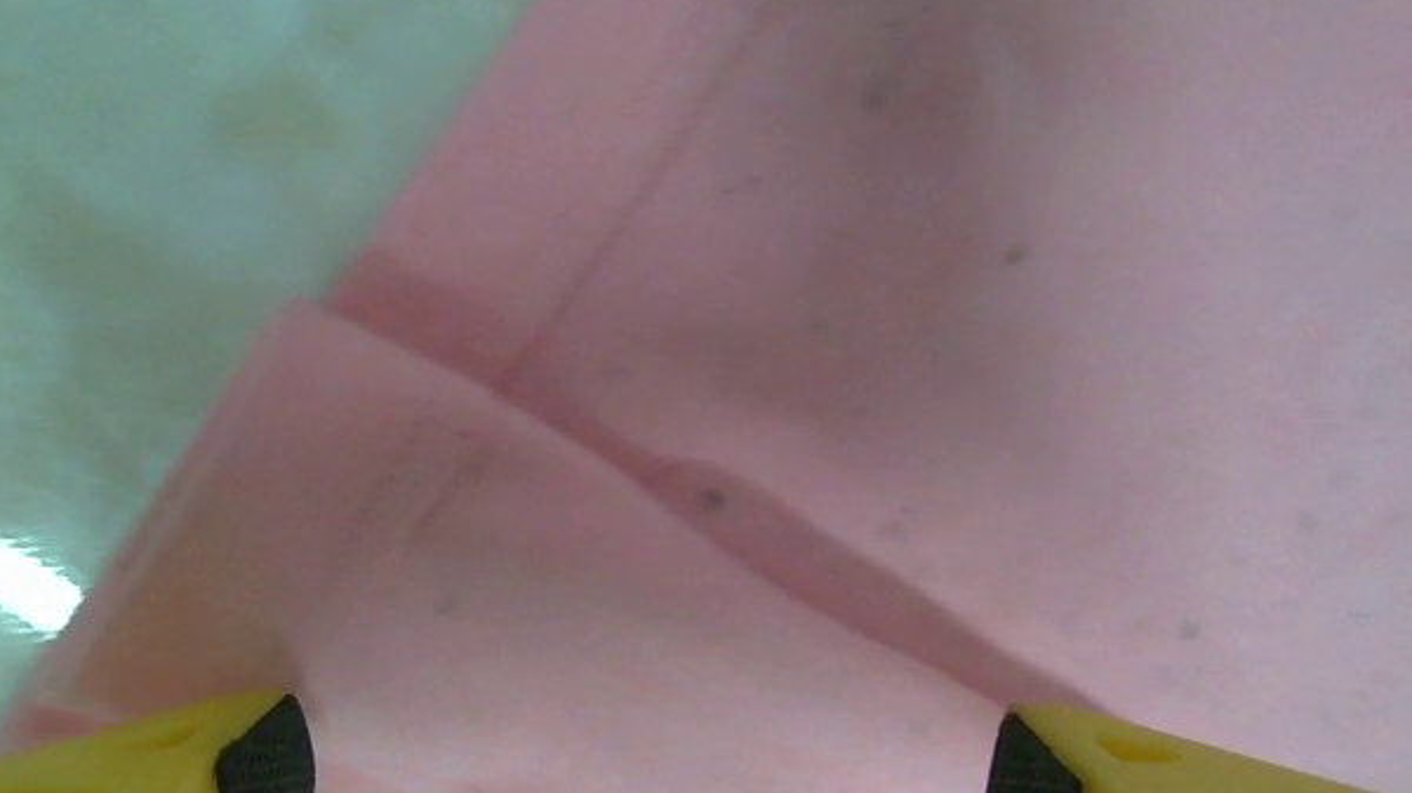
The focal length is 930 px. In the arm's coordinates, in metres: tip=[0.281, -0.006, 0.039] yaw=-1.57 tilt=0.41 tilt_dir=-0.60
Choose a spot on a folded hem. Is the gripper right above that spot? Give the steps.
Folded hem: pixel (683, 492)
Where the gripper would land: (600, 642)
Offset right in the image ≈ 0.011 m
Offset up in the image ≈ 0.020 m
Image right, in the arm's axes = (cos(yaw), sin(yaw)) = (cos(-1.57), sin(-1.57)) = (0.001, -1.000)
Image up, in the arm's axes = (-sin(yaw), cos(yaw)) = (1.000, 0.001)
Move = offset right × image right + offset up × image up = 0.011 × (0.001, -1.000) + 0.020 × (1.000, 0.001) = (0.020, -0.011) m
Target = tip + move = (0.281, -0.006) + (0.020, -0.011) = (0.301, -0.017) m
Distance to move = √(0.020² + (-0.011)²) = 0.023 m
Lined up (within 0.02 m)? 0.023 ≥ 0.02, so no
